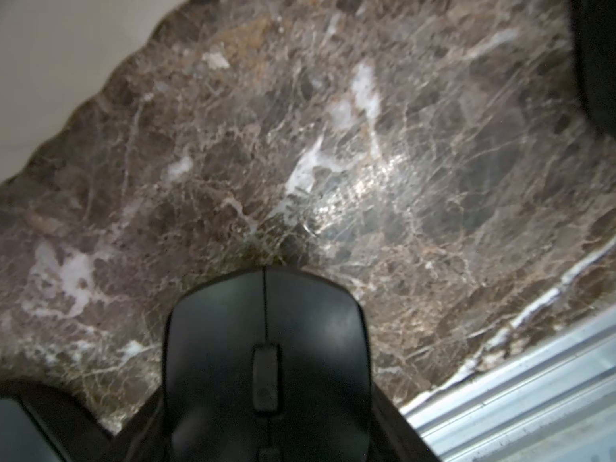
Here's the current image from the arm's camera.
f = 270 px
The displacement from the fingertips to the black mouse at pixel (16, 429) in the end-effector frame is 92 mm to the left, 15 mm down and 5 mm back.
